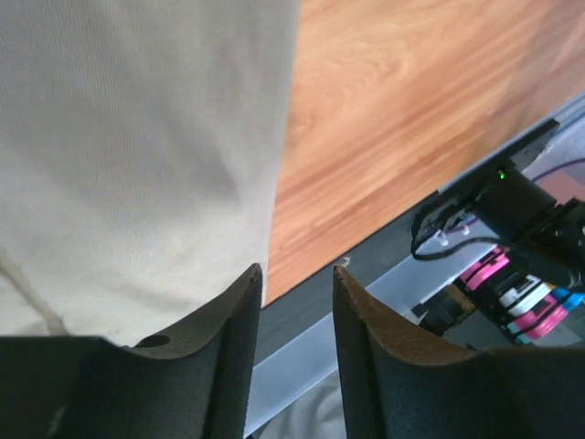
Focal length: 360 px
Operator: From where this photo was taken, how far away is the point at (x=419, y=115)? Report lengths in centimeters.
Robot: Close to 21.6 cm.
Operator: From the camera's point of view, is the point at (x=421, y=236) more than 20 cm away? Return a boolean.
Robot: true
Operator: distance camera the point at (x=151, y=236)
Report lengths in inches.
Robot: About 6.2 in.
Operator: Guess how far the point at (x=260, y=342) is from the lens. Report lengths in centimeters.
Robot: About 34.0 cm from the camera.
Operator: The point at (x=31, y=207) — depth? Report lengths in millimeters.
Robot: Around 114 mm.
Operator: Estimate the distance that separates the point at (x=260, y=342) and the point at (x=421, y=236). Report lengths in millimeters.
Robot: Roughly 197 mm in a straight line.
